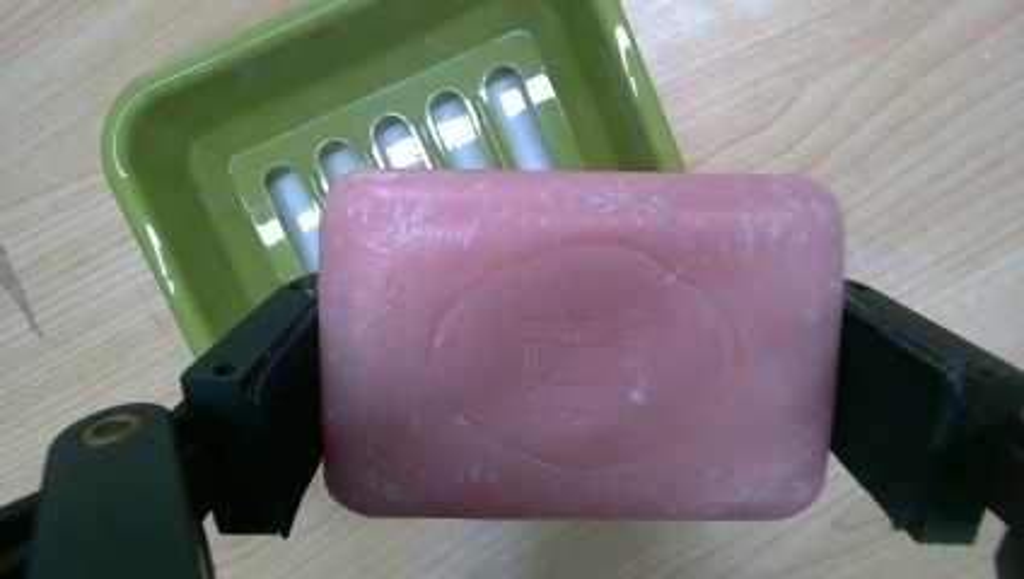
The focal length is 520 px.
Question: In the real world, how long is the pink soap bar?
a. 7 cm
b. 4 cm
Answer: a. 7 cm

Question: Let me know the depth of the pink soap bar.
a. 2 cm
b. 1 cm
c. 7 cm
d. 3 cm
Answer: c. 7 cm

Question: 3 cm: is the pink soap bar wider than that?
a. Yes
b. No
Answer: a. Yes

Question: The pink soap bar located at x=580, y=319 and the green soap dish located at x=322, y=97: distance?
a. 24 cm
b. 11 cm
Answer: b. 11 cm

